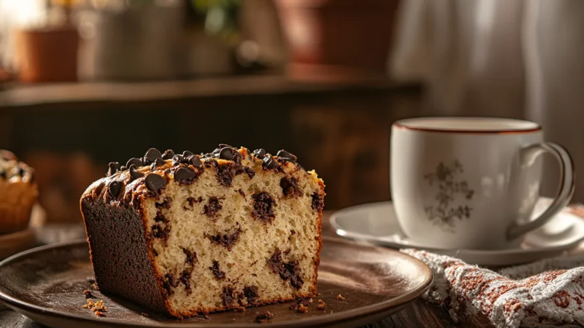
Let's figure out how wide the white teacup is. Roughly is fine.
Answer: 0.08 metres
depth of the white teacup
Roughly is fine.
Answer: 0.70 metres
